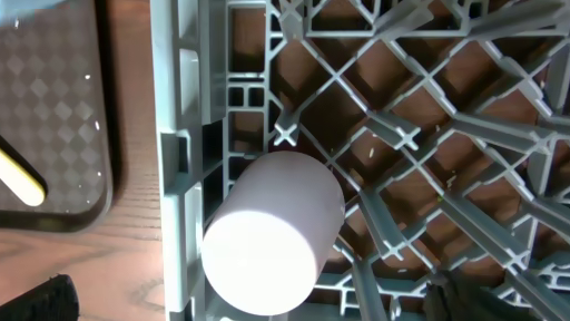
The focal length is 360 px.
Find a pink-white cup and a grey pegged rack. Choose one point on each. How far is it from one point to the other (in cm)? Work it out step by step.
Pink-white cup: pixel (271, 235), depth ~ 16.5 cm
Grey pegged rack: pixel (449, 119), depth ~ 23.2 cm
Difference across the image ~ 13.5 cm
Depth difference = 23.2 - 16.5 = 6.7 cm
Total distance = sqrt(difference across the image**2 + depth difference**2) = sqrt(13.5**2 + 6.7**2) = 15.1 cm
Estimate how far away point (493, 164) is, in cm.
22.7
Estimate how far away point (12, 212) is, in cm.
30.7
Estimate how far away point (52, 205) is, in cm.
29.9
